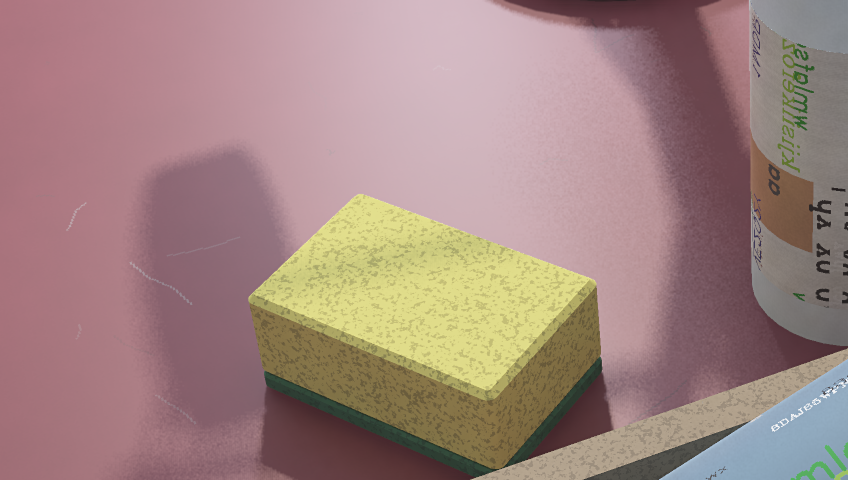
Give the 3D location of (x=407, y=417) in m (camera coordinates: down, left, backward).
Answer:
(0.052, 0.005, -0.630)

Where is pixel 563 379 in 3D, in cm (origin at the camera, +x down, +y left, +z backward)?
(4.1, -4.1, -63.5)

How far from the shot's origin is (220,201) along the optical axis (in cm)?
74.1

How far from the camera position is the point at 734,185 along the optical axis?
2.358 feet

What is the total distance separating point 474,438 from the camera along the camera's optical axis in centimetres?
61.6

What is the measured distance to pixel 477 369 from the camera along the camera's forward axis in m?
0.609

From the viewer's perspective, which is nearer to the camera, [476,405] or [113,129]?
[476,405]

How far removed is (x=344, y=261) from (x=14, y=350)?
0.119 m

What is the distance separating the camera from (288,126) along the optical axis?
77.0 cm

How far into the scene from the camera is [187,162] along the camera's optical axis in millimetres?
760

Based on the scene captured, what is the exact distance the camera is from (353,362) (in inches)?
24.80

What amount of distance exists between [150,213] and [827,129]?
248 mm

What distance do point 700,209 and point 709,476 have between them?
320 mm

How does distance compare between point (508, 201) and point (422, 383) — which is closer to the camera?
point (422, 383)

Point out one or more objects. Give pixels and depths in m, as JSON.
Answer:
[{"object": "sponge", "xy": [428, 335], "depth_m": 0.622}]

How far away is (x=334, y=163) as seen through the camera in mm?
750

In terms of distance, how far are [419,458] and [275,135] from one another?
0.172 meters

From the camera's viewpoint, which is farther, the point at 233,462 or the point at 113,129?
the point at 113,129
